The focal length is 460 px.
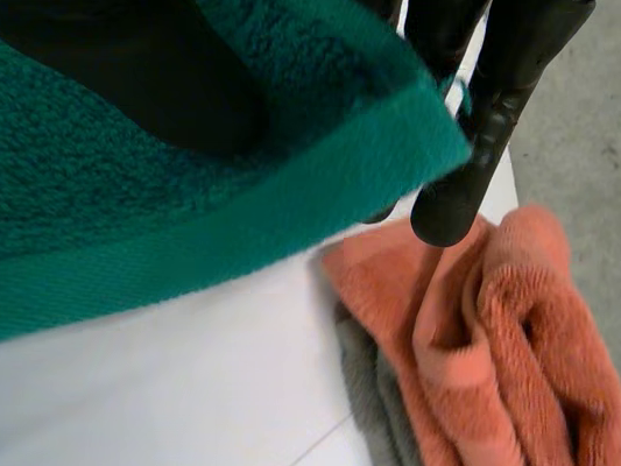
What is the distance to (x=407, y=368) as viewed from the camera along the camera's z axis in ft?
0.712

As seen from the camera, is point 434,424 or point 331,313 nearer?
point 434,424

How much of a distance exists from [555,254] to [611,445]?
4.47 inches

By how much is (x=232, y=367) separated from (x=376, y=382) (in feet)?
0.303

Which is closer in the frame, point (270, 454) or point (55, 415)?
point (55, 415)

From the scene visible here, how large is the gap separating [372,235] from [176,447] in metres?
0.141

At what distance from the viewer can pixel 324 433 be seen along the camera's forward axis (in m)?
0.256

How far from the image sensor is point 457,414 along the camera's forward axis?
7.82 inches

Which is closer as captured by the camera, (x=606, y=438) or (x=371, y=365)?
(x=606, y=438)

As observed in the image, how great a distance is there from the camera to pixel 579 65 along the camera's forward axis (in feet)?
1.724

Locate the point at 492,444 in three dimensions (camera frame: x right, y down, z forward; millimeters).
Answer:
(79, 91, 198)

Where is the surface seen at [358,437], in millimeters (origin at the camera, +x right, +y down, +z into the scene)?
(29, 124, 278)

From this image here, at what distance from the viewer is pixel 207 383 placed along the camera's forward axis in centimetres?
20.3

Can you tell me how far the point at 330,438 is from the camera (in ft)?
0.850

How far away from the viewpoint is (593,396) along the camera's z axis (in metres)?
0.198

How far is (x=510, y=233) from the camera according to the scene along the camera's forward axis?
0.278m

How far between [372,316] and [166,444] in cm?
10.8

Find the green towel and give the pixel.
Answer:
[108, 202]
